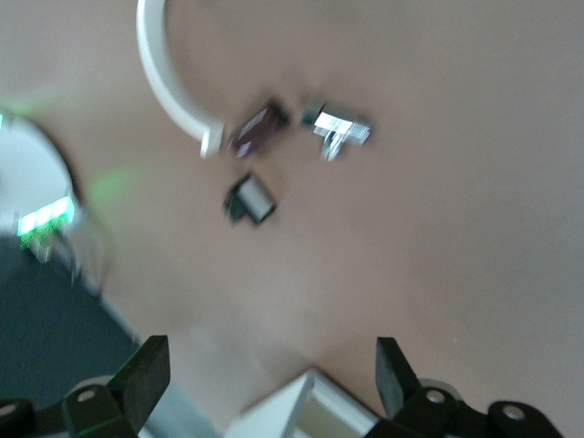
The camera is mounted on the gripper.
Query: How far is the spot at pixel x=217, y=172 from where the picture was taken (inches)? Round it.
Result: About 16 inches.
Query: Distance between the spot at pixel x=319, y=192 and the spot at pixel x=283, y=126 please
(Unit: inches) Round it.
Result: It's about 3 inches.
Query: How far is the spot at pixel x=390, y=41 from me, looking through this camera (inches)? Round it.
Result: About 10 inches from the camera.
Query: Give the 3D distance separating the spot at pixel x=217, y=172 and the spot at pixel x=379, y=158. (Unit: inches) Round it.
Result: About 7 inches.
